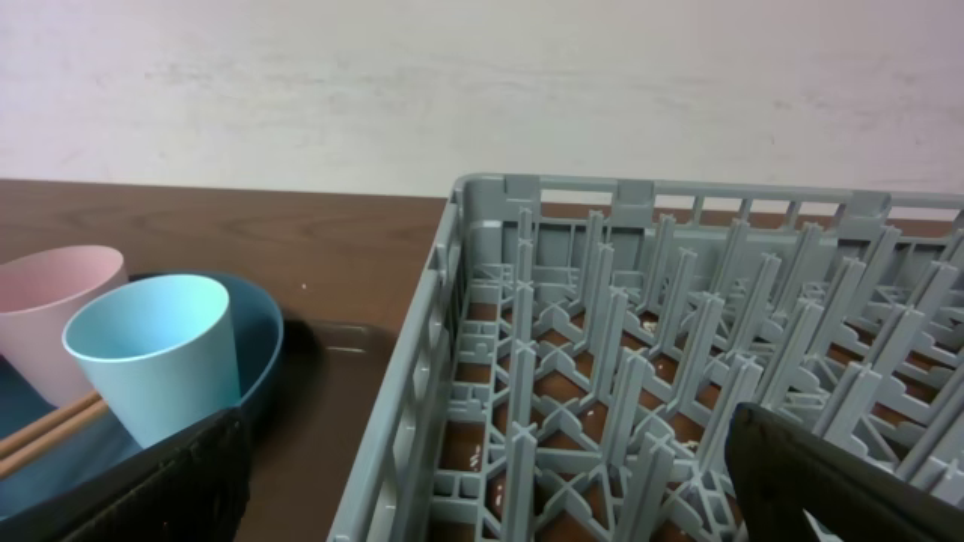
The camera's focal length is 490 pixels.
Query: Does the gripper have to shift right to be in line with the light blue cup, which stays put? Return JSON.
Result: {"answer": false}
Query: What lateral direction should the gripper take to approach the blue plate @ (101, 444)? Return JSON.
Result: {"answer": "left"}
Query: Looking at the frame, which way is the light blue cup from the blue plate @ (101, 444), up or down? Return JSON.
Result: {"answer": "up"}
